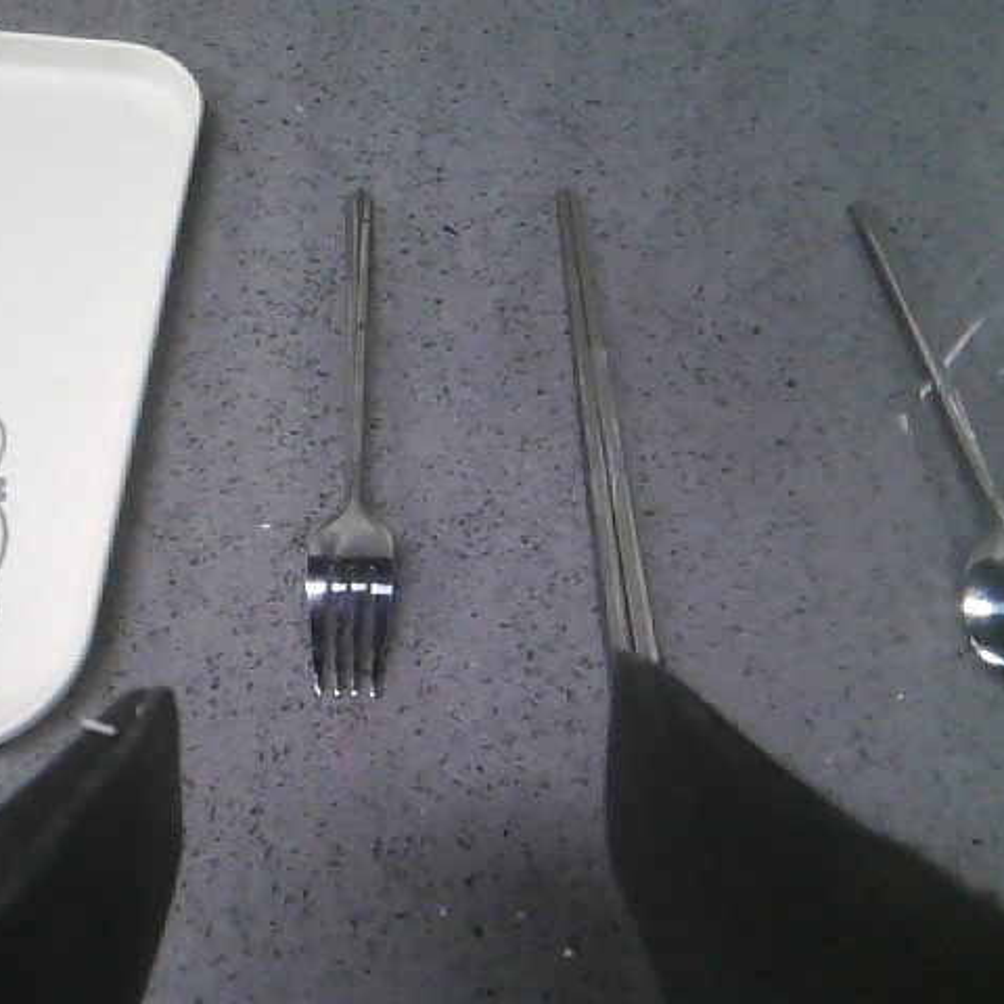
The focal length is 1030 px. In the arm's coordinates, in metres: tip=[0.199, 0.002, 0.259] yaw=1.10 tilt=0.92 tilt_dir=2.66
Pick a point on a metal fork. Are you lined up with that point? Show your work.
Metal fork: at (352, 555)
Going straight down, the gripper lands at: (396, 958)
Error right in the image ~ -0.011 m
Error up in the image ~ 0.104 m
Image right, in the arm's axes = (cos(yaw), sin(yaw)) = (cos(1.10), sin(1.10)) = (0.454, 0.891)
Image up, in the arm's axes = (-sin(yaw), cos(yaw)) = (-0.891, 0.454)
Move = error right * image right + error up * image up = -0.011 * (0.454, 0.891) + 0.104 * (-0.891, 0.454) = (-0.098, 0.037) m
New position = tip + move = (0.199, 0.002) + (-0.098, 0.037) = (0.101, 0.039) m
Distance to move = sqrt((-0.098)**2 + 0.037**2) = 0.105 m
Lined up (within 0.02 m)? 0.105 >= 0.02, so no
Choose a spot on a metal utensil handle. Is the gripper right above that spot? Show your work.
Metal utensil handle: at (862, 214)
Going straight down, the gripper lands at: (396, 958)
Error right in the image ~ 0.172 m
Error up in the image ~ 0.246 m
Image right, in the arm's axes = (cos(yaw), sin(yaw)) = (cos(1.10), sin(1.10)) = (0.454, 0.891)
Image up, in the arm's axes = (-sin(yaw), cos(yaw)) = (-0.891, 0.454)
Move = error right * image right + error up * image up = 0.172 * (0.454, 0.891) + 0.246 * (-0.891, 0.454) = (-0.141, 0.265) m
New position = tip + move = (0.199, 0.002) + (-0.141, 0.265) = (0.058, 0.267) m
Distance to move = sqrt((-0.141)**2 + 0.265**2) = 0.300 m
Lined up (within 0.02 m)? 0.300 >= 0.02, so no
